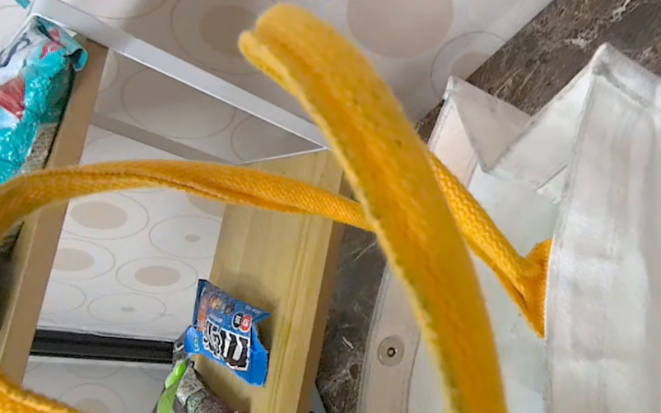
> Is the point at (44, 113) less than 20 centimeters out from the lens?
No.
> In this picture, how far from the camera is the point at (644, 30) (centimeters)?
41.9 centimeters.
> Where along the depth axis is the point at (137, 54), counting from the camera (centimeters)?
37.0 centimeters.
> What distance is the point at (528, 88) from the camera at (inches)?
20.3 inches.
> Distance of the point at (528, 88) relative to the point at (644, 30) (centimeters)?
12.2 centimeters.
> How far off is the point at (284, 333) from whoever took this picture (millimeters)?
456 millimeters.
